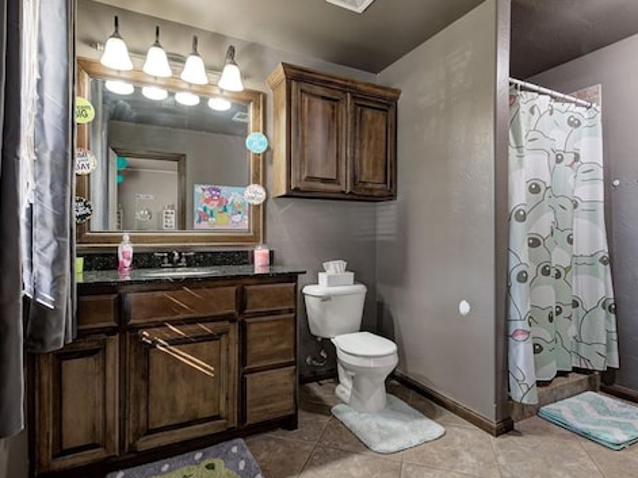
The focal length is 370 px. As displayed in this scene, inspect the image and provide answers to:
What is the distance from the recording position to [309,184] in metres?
2.39

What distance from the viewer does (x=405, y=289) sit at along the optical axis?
2.66 metres

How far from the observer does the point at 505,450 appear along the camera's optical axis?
6.06 ft

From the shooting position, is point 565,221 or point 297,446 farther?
point 565,221

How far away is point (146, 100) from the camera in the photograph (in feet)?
7.29

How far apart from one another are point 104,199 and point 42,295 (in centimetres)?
102

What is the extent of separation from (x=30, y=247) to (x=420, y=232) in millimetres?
2096

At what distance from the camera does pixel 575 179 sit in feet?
8.13

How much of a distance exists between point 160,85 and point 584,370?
3.35 metres

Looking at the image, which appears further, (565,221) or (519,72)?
(519,72)

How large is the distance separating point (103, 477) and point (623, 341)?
3097 mm

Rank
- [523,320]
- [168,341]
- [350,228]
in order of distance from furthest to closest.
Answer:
[350,228]
[523,320]
[168,341]

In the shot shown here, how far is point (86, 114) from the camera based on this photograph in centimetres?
200

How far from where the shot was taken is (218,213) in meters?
2.39

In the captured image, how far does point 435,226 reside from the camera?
2.39 meters

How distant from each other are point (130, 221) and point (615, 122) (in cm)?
316

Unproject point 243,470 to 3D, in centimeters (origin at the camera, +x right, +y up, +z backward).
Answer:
(-35, -105, -167)

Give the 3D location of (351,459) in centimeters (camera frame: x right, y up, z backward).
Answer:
(15, -106, -176)

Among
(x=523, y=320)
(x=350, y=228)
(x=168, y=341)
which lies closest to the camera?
(x=168, y=341)

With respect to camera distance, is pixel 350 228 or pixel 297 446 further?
pixel 350 228

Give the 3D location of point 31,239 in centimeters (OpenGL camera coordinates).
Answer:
(-97, 0, -124)

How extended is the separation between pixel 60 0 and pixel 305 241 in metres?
1.82

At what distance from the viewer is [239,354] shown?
1.87m
